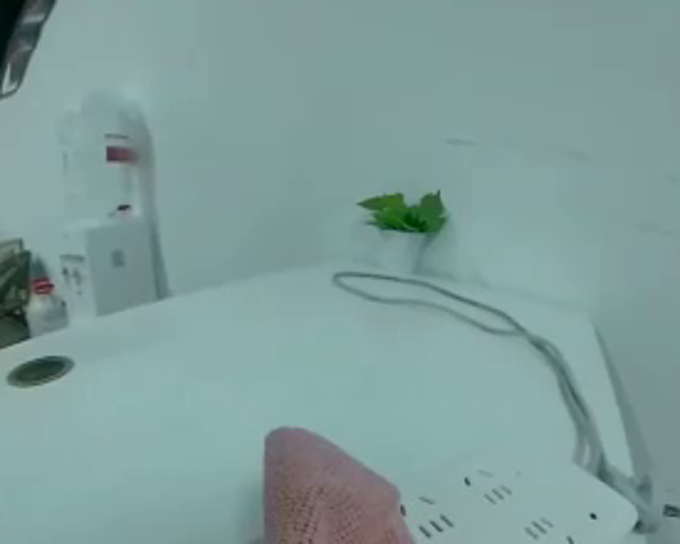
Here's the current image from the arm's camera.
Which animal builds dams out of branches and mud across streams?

The beaver

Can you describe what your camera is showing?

I see a white table with a white power strip and its grey cable, a piece of pink textured fabric at the bottom, a small green plant in a white pot by the wall, and a water dispenser off to the left.

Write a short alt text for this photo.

A white table with a power strip, a pink cloth and a small potted plant, with a water dispenser in the background.

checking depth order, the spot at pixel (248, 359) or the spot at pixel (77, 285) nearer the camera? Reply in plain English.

Out of the spot at pixel (248, 359) and the spot at pixel (77, 285), closest to the camera is the spot at pixel (248, 359).

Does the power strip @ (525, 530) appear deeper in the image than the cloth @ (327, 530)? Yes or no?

yes

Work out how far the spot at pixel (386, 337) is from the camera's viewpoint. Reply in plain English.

Judging by eye, the spot at pixel (386, 337) is 44.7cm from the camera.

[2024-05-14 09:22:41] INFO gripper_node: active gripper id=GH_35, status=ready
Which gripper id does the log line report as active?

The active gripper id is GH_35.

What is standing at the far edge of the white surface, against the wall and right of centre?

A small potted green plant

